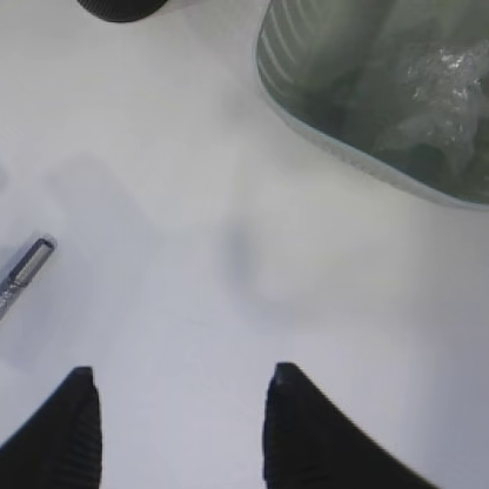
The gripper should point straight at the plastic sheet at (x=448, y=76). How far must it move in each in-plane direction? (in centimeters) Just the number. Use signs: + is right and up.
14.1, 3.6
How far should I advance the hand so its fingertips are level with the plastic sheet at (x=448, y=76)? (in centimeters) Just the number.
20.4
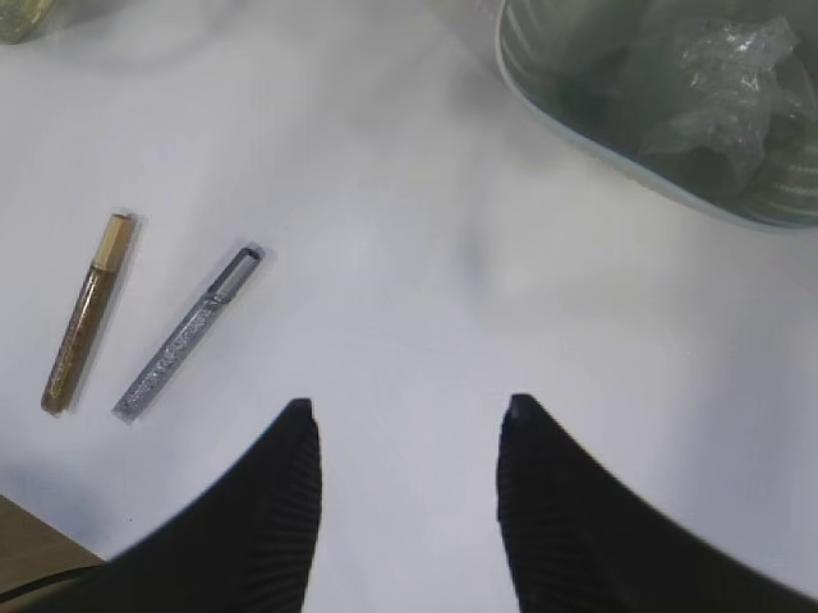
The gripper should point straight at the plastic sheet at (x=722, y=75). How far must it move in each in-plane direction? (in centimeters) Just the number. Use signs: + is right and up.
13.6, 4.3
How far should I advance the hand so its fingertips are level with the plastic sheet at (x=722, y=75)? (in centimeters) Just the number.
17.3
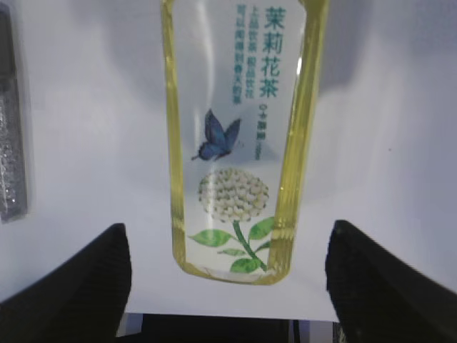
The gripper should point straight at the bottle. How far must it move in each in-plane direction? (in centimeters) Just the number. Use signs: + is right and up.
0.4, 2.7
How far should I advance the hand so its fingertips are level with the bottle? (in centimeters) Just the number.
2.0
